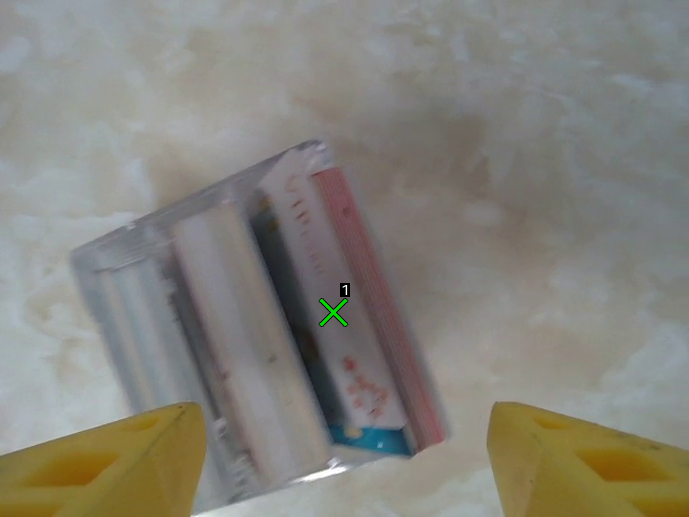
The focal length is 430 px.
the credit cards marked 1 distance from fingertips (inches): 1.6
